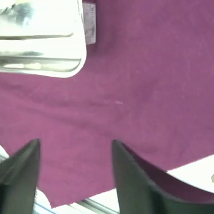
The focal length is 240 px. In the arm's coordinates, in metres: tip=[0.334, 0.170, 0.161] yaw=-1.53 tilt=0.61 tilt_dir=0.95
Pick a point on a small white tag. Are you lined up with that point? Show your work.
Small white tag: at (89, 22)
Going straight down, the gripper lands at: (142, 72)
Gap right in the picture ~ -0.056 m
Gap up in the picture ~ 0.050 m
Picture right, in the arm's axes = (cos(yaw), sin(yaw)) = (cos(-1.53), sin(-1.53)) = (0.041, -0.999)
Picture up, in the arm's axes = (-sin(yaw), cos(yaw)) = (0.999, 0.041)
Move = gap right * picture right + gap up * picture up = -0.056 * (0.041, -0.999) + 0.050 * (0.999, 0.041) = (0.048, 0.058) m
New position = tip + move = (0.334, 0.170) + (0.048, 0.058) = (0.382, 0.228) m
Distance to move = sqrt(0.048**2 + 0.058**2) = 0.075 m
Lined up (within 0.02 m)? 0.075 >= 0.02, so no
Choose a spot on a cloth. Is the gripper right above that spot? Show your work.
Cloth: at (171, 74)
Going straight down, the gripper lands at: (142, 72)
Gap right in the picture ~ 0.029 m
Gap up in the picture ~ 0.003 m
Picture right, in the arm's axes = (cos(yaw), sin(yaw)) = (cos(-1.53), sin(-1.53)) = (0.041, -0.999)
Picture up, in the arm's axes = (-sin(yaw), cos(yaw)) = (0.999, 0.041)
Move = gap right * picture right + gap up * picture up = 0.029 * (0.041, -0.999) + 0.003 * (0.999, 0.041) = (0.004, -0.029) m
New position = tip + move = (0.334, 0.170) + (0.004, -0.029) = (0.338, 0.141) m
Distance to move = sqrt(0.004**2 + (-0.029)**2) = 0.029 m
Lined up (within 0.02 m)? 0.029 >= 0.02, so no
